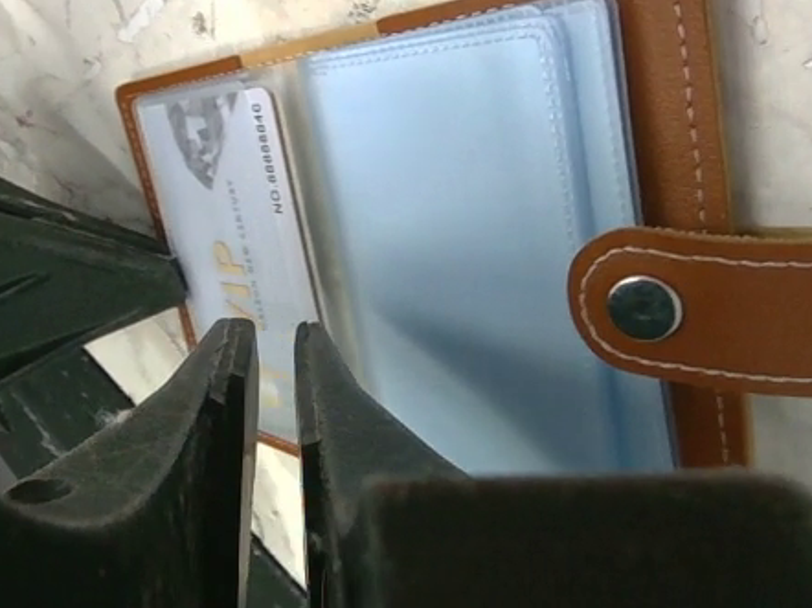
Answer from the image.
Suppose a fan blew on the silvery-white card at column 208, row 125 from the side that faces the centre of the picture. Which way would it get pushed, right or left? Answer: left
To slide the silvery-white card at column 208, row 125 toward the centre of the photo, which side of it should you push on, right or left? Answer: left
